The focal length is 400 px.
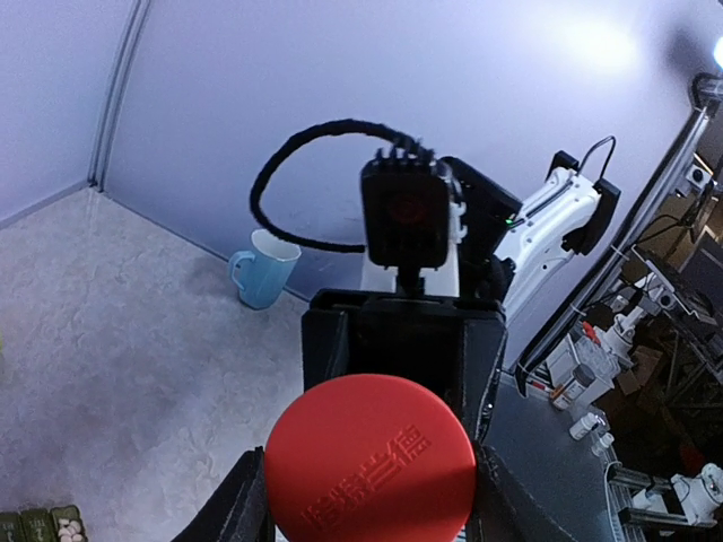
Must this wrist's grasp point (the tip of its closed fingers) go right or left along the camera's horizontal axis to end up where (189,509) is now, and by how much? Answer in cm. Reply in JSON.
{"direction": "left", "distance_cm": 17.5}

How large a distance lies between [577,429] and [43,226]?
109.4 cm

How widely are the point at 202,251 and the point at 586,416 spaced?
2.749 feet

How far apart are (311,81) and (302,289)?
15.31 inches

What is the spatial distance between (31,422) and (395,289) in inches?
15.89

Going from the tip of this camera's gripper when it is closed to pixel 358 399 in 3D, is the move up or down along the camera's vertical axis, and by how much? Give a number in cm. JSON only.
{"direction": "up", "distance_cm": 2.3}

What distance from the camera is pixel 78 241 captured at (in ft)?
1.772

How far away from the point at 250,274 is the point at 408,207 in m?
0.470

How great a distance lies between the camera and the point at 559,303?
75.1cm

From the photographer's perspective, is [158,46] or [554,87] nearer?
[554,87]

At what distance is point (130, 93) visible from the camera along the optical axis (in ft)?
2.137

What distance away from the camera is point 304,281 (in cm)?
76.7

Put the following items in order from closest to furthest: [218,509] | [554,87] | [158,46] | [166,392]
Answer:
[218,509] → [166,392] → [554,87] → [158,46]

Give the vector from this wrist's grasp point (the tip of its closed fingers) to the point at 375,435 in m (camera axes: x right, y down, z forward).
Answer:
(0.002, -0.015, -0.012)

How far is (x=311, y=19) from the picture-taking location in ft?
1.862

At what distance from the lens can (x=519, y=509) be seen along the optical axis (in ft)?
0.204

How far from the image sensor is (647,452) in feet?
7.519

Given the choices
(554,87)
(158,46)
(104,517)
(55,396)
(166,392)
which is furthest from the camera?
(158,46)

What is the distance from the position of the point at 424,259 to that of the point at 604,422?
2.966 feet

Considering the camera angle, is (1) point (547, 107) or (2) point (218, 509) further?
(1) point (547, 107)

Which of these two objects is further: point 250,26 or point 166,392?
point 250,26

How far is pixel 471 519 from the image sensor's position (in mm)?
81

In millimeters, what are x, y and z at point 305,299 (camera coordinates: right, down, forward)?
(-109, 54, 756)

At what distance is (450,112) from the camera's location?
2.009 ft

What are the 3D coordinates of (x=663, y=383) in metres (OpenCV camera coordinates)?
(2.749, 1.020, 2.827)

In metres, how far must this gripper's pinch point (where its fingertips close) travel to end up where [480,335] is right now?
0.093

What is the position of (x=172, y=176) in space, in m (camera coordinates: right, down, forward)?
(-0.381, -0.190, 0.722)
